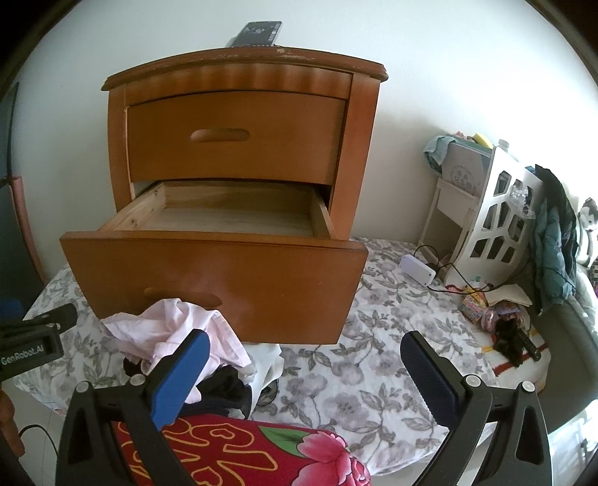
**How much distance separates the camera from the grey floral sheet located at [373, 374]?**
around 37.9 centimeters

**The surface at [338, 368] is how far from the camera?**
around 38.6 centimeters

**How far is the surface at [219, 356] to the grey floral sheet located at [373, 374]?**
around 29.2 centimeters

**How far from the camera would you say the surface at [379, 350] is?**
around 42.5 centimeters

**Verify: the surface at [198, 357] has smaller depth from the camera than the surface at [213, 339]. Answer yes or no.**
yes

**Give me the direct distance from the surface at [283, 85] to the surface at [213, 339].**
around 35.4 centimeters

